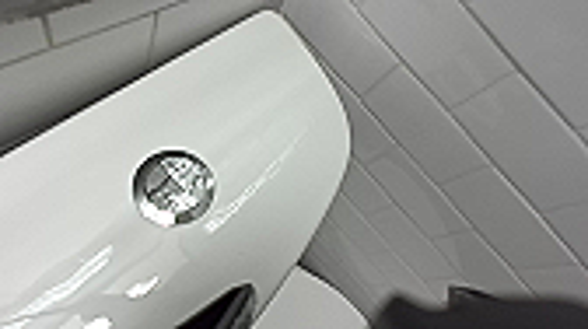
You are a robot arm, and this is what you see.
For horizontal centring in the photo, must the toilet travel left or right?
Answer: Right.
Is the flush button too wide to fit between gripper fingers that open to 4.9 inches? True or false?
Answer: False.
